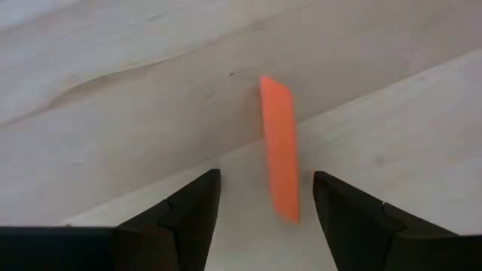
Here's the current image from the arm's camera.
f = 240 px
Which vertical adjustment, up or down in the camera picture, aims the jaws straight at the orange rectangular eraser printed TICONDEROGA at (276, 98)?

To point straight at the orange rectangular eraser printed TICONDEROGA, the robot's hand shifts in its camera picture up.

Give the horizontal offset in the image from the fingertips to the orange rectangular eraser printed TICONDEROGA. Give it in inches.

The left-right offset of the orange rectangular eraser printed TICONDEROGA with respect to the end effector is 0.2 inches right.

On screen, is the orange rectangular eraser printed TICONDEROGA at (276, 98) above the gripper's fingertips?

Yes.

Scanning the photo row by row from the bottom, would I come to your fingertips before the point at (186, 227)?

No.

